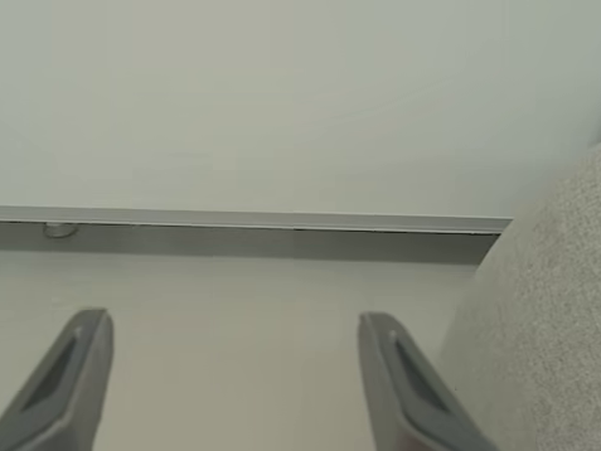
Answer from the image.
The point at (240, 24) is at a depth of 51.0 cm.
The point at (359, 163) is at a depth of 59.5 cm.
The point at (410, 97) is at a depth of 55.6 cm.
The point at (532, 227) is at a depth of 30.6 cm.
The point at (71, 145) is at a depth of 57.5 cm.
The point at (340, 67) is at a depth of 53.7 cm.
